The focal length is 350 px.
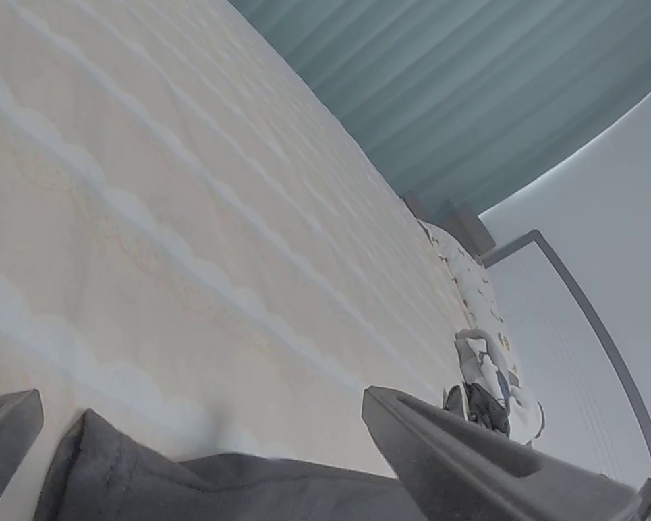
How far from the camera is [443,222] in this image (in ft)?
6.316

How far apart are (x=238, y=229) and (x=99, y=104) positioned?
116 mm

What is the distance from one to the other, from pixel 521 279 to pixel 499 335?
1.959 feet

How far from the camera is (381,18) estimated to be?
125.4 centimetres

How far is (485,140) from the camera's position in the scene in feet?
5.496

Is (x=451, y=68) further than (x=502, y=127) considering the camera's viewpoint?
No

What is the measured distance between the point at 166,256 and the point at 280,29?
140.4cm

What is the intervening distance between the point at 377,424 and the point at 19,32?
0.245 metres

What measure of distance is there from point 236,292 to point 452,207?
1.914m

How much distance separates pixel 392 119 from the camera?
1553 millimetres

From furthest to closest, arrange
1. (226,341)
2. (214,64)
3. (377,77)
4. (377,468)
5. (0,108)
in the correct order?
(377,77)
(214,64)
(377,468)
(226,341)
(0,108)

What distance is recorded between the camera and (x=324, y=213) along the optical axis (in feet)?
1.319

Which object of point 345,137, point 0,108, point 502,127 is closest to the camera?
point 0,108

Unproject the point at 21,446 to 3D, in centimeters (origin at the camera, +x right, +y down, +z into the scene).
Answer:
(-7.1, 5.1, 6.0)

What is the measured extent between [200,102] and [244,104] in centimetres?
11.2

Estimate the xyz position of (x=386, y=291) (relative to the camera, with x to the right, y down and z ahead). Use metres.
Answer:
(0.079, 0.040, 0.472)

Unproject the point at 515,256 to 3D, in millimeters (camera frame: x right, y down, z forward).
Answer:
(916, -7, 1692)

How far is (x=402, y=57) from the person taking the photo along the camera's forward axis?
137.1 cm

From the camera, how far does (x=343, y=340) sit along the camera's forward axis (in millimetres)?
282

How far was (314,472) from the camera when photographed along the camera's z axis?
6.23 inches

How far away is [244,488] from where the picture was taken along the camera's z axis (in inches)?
4.59

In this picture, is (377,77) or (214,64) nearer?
(214,64)

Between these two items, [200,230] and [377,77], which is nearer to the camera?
[200,230]
